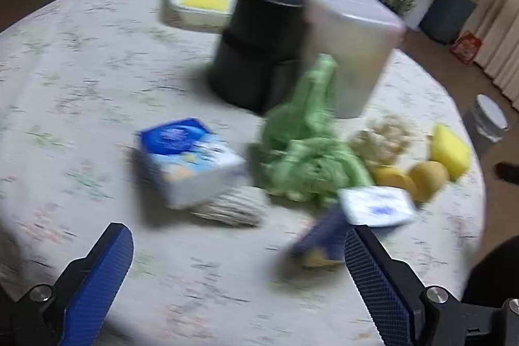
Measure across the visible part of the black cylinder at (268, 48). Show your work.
True size ≈ 8.0 cm
Edges: (221, 32), (299, 59)
Apparent size = √((299 − 221)² + (59 − 32)²) = 83 px
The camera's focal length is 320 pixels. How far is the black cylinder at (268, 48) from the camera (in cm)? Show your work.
Depth = focal length × true size ÷ apparent size = 320 × 8.0 ÷ 83 = 30.8 cm
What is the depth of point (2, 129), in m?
0.224
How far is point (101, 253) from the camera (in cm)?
8.9
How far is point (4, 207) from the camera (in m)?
0.185
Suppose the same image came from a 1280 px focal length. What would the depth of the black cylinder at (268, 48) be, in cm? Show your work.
Depth = focal length × true size ÷ apparent size = 1280 × 8.0 ÷ 83 = 123.4 cm
